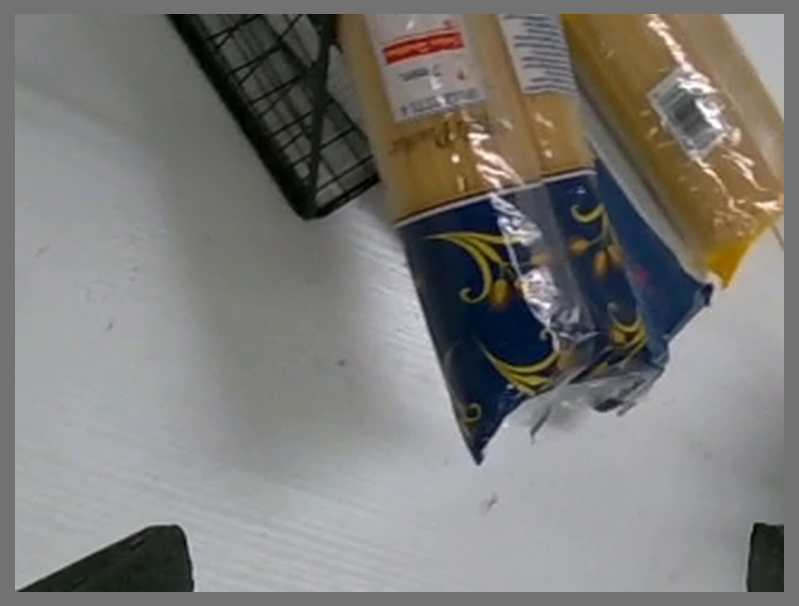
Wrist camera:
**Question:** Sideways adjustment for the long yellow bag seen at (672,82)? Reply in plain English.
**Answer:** I need to move sideways to line up with the long yellow bag seen at (672,82), and the move is 8.3 cm to the right.

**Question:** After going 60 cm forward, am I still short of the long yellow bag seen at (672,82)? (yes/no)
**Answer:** No.

